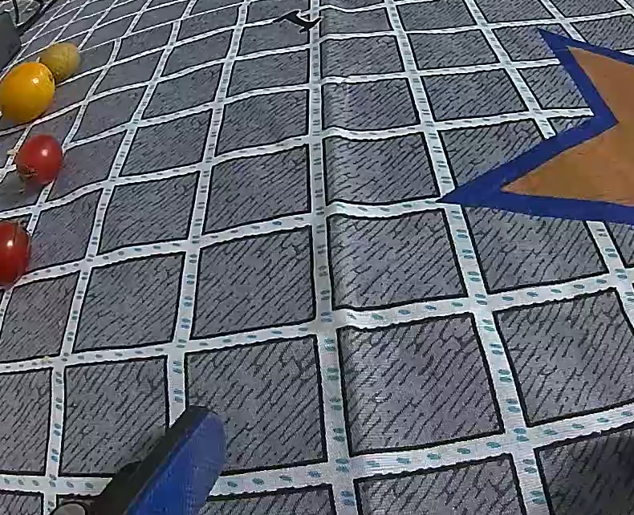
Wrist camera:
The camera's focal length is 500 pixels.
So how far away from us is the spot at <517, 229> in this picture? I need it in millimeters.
138 mm

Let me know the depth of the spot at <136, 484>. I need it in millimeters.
83 mm

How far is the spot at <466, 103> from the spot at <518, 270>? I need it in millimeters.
82 mm

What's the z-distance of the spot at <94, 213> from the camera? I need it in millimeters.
180 mm

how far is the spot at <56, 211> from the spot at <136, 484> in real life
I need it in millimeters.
144 mm

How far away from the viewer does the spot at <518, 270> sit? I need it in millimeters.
130 mm

